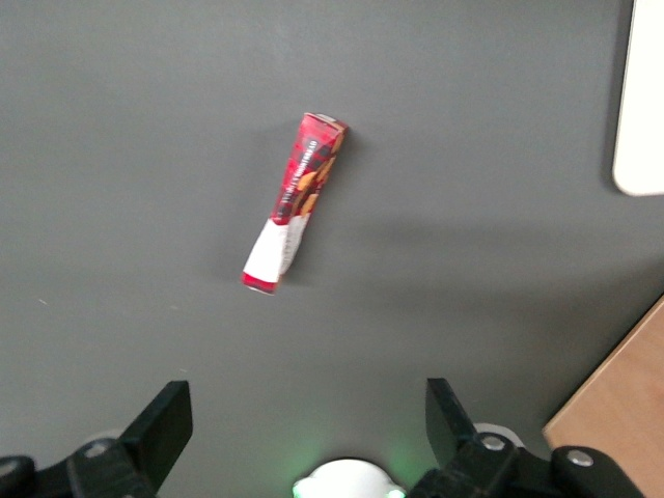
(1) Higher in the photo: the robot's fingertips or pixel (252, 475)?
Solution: the robot's fingertips
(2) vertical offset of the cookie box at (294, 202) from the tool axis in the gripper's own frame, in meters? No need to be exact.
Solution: up: 0.06 meters
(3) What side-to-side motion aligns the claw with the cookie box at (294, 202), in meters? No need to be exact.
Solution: left: 0.03 meters
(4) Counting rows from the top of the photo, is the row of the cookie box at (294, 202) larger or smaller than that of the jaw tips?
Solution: smaller
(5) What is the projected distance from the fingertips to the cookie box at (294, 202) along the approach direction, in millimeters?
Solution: 287 millimeters
